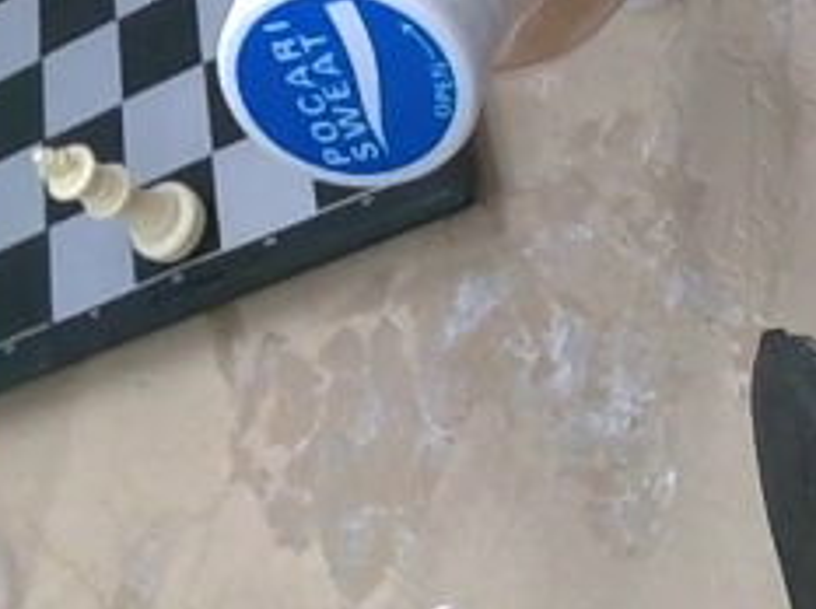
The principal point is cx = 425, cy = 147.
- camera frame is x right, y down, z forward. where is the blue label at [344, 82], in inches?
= [-0.3, -0.3, 5.8]
